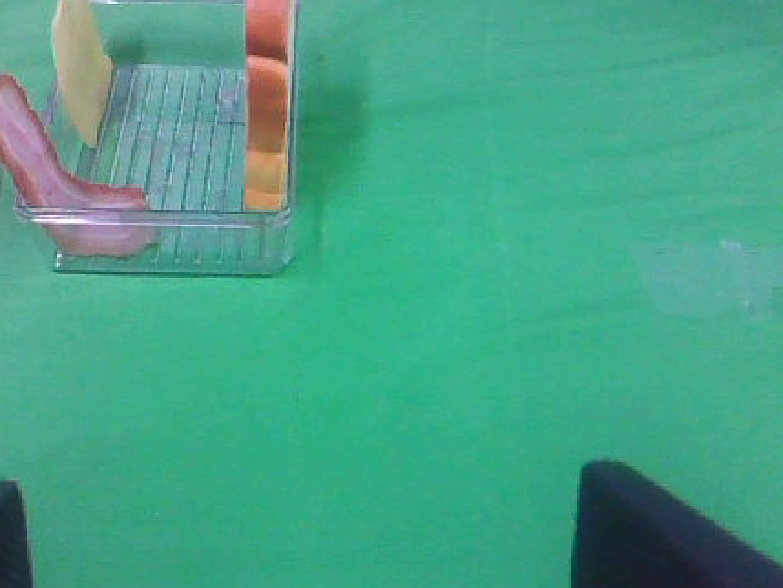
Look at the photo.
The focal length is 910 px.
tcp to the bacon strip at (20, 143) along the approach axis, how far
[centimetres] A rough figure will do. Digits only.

34

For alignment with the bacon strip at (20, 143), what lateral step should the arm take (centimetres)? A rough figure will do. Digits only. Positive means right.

-12

